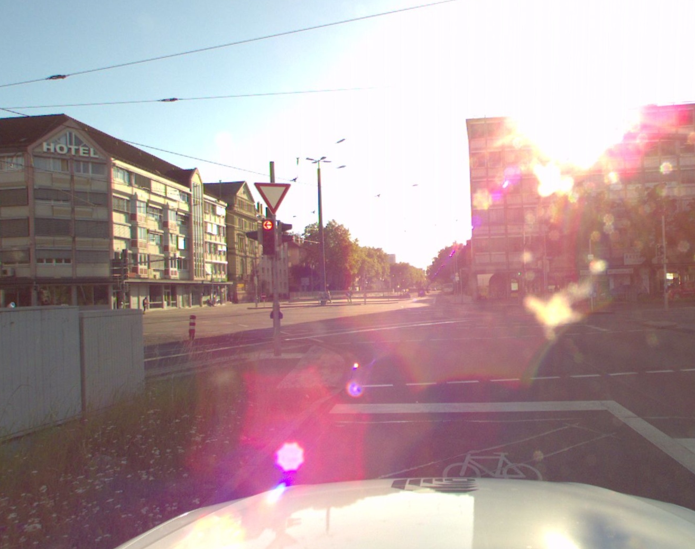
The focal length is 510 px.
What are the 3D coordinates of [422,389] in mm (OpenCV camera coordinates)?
(1202, 1720, 7670)

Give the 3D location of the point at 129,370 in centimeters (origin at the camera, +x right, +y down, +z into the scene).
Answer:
(-229, 103, 603)

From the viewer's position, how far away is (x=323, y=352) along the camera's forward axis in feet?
41.6

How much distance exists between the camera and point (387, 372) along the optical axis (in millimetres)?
9177

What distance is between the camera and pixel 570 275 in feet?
163

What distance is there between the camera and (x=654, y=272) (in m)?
44.8

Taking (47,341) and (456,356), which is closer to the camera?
(47,341)

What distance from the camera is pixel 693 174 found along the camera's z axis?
47.9 m

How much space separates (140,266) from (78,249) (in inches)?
300

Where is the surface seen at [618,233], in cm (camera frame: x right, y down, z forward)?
(2855, -421, 4977)

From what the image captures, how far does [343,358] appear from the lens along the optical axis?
11401 mm

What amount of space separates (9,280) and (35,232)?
545 cm

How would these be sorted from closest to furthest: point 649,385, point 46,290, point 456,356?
point 649,385 < point 456,356 < point 46,290

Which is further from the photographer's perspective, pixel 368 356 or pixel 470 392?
pixel 368 356

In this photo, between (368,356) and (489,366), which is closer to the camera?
(489,366)

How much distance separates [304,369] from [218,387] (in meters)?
4.39

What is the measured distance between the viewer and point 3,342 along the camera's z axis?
479 cm

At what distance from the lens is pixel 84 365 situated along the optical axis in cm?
553

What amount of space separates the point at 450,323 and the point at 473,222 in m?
35.4

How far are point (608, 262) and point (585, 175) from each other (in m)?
9.36

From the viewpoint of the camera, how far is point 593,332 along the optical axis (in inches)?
582

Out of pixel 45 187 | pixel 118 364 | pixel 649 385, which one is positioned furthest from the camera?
pixel 45 187

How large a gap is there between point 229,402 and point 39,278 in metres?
57.0
